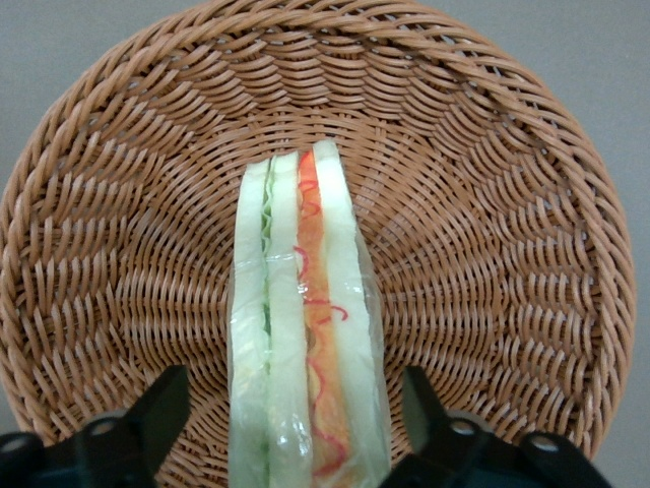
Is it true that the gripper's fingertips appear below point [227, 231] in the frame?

yes

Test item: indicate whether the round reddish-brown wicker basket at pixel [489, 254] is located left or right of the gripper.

right

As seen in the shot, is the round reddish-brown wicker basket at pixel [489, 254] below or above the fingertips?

above

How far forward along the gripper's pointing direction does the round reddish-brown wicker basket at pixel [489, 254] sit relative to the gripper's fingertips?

5.6 cm

